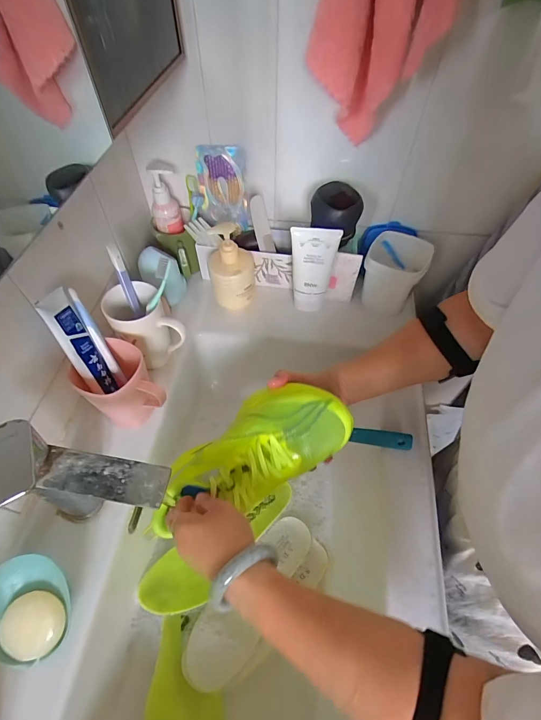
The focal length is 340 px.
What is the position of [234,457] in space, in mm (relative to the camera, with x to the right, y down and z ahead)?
(-44, 120, 398)

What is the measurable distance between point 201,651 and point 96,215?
59.3 centimetres

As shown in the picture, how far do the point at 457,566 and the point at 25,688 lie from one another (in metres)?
0.49

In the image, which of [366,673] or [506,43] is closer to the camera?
[366,673]

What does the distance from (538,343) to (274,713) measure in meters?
0.50

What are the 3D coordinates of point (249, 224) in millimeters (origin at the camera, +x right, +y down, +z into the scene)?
(-41, -249, 675)

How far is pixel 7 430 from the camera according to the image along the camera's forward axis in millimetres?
297

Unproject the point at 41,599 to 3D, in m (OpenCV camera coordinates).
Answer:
(-0.234, 0.246, 0.322)

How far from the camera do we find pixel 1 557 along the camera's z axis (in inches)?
14.02

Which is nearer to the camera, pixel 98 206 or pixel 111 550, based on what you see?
pixel 111 550

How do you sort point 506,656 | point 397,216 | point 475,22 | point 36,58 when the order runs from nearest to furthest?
point 506,656 < point 475,22 < point 36,58 < point 397,216

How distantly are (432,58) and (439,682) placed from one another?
2.088ft

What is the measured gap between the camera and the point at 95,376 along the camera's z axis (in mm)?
438

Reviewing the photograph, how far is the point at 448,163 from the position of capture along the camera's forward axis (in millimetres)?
554

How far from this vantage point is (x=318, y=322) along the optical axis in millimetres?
668

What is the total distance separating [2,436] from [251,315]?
0.43m

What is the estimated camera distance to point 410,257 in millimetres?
602

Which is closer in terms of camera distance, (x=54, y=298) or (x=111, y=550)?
(x=54, y=298)

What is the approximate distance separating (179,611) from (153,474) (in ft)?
0.83

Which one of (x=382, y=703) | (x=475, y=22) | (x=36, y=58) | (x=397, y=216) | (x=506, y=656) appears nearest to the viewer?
(x=382, y=703)

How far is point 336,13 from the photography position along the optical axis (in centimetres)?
40.1

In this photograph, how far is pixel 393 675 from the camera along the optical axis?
0.691 feet

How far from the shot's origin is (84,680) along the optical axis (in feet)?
1.17
